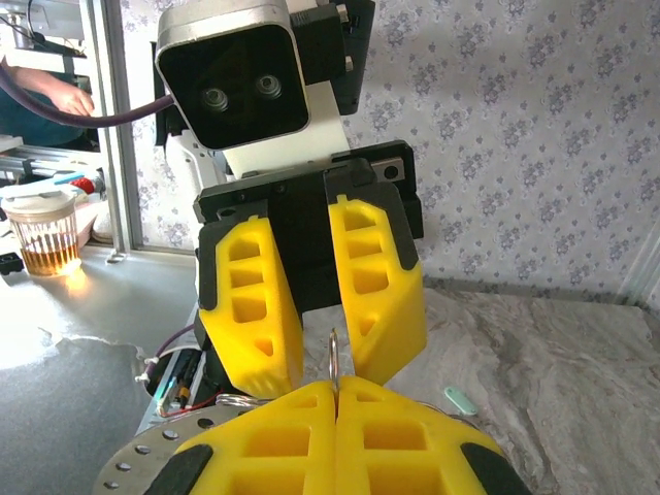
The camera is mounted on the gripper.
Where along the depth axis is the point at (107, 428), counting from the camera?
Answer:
Around 423 mm.
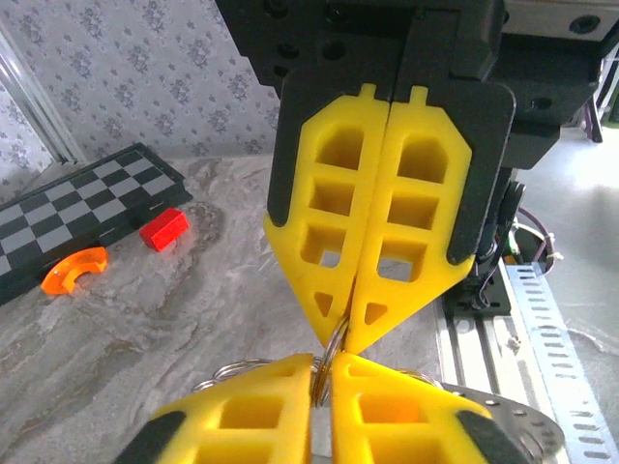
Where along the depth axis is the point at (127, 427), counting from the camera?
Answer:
Around 362 mm.
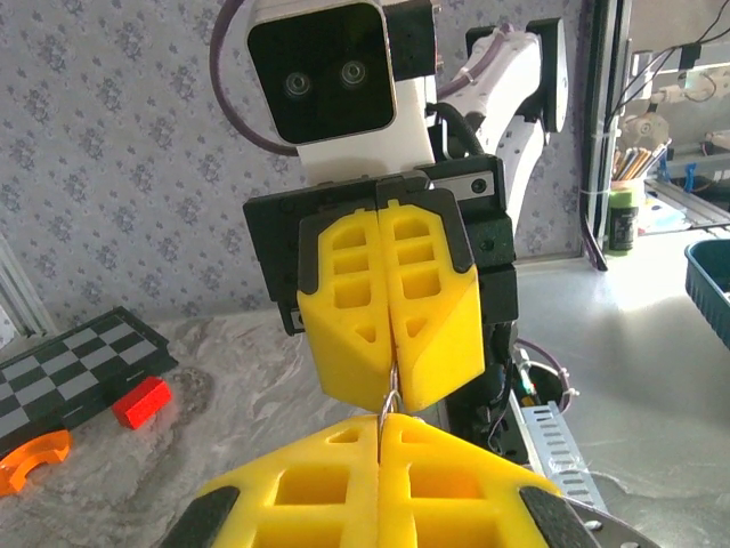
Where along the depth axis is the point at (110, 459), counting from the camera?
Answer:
Around 505 mm.
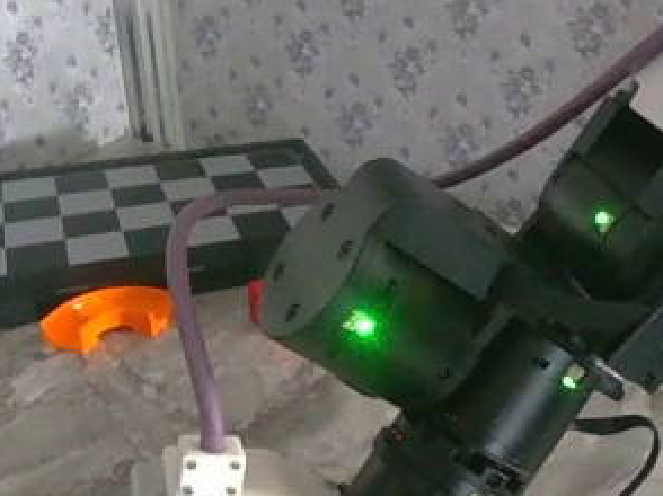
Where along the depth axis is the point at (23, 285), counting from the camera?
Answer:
Around 633 mm.
